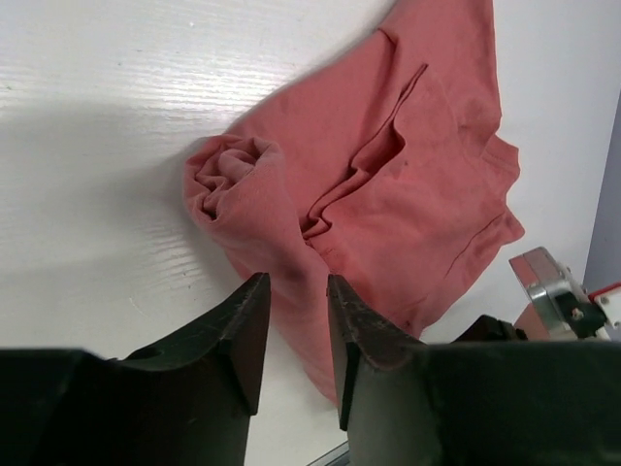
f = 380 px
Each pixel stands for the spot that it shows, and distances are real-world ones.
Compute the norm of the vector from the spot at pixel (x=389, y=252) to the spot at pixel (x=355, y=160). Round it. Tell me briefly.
roughly 8 cm
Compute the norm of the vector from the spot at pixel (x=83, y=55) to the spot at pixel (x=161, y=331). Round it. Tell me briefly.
roughly 14 cm
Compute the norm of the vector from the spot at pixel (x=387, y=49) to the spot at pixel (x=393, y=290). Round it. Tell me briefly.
roughly 17 cm
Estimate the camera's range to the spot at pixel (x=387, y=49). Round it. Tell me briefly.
The camera is 24 cm from the spot at pixel (x=387, y=49).
